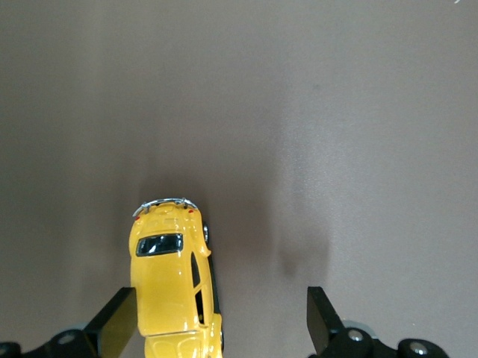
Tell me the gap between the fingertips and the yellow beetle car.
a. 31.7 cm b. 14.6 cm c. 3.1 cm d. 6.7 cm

c.

